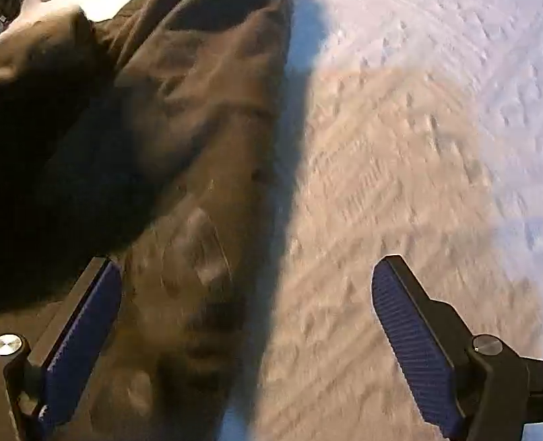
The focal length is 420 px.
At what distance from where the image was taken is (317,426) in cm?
11.9

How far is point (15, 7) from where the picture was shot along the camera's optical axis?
38.0 cm

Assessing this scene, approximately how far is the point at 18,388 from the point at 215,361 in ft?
0.240

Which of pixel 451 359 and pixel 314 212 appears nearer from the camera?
pixel 451 359

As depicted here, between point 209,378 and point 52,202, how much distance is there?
0.113 meters

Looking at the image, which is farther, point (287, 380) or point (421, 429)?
point (287, 380)

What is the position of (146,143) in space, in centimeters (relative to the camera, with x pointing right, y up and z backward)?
(-5.5, 3.3, -17.4)

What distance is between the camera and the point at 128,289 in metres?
0.149

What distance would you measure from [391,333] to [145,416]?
3.05 inches

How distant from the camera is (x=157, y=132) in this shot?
0.176 m

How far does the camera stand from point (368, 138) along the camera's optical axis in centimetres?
16.3

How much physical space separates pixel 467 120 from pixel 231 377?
0.131 meters

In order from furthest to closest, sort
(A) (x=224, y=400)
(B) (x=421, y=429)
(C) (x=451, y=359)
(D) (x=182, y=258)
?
(D) (x=182, y=258) > (A) (x=224, y=400) > (B) (x=421, y=429) > (C) (x=451, y=359)

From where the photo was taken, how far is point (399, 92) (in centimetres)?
16.9

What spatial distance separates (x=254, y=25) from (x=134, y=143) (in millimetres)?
84

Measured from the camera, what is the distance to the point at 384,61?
7.12 inches

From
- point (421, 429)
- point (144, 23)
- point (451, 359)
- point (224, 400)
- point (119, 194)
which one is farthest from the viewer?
point (144, 23)

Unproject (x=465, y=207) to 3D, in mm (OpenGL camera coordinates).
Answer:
(68, 3, -135)

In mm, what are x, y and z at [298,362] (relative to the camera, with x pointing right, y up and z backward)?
(9, -47, -131)

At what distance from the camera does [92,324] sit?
0.093m

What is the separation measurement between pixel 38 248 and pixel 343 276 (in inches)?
5.36

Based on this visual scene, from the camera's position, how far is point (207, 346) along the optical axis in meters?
0.132

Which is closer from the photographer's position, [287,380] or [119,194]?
[287,380]
